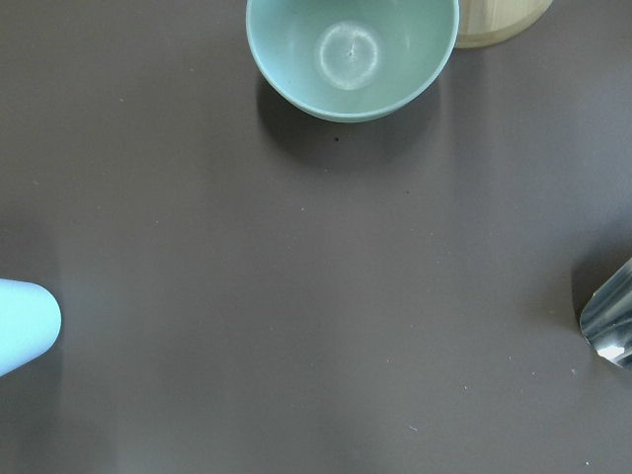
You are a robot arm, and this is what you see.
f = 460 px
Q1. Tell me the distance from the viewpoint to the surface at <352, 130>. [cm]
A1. ~34.0 centimeters

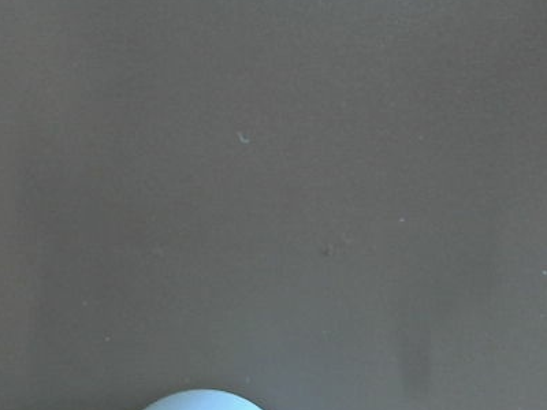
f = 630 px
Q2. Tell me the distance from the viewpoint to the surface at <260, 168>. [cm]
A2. ~19.7 centimeters

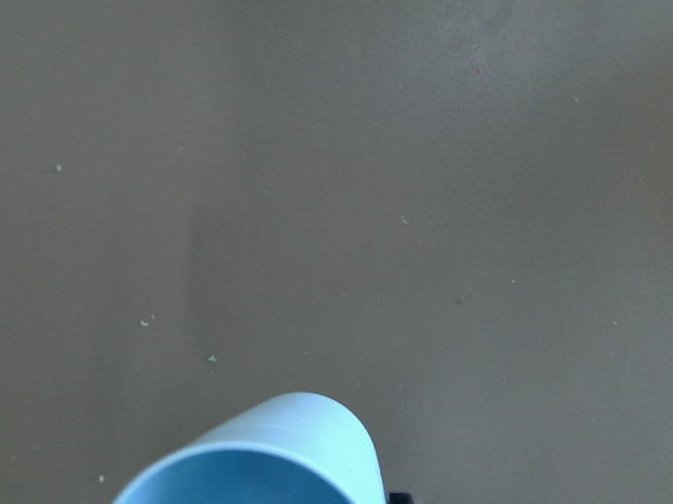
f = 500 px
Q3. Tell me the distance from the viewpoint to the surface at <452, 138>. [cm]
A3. ~22.2 centimeters

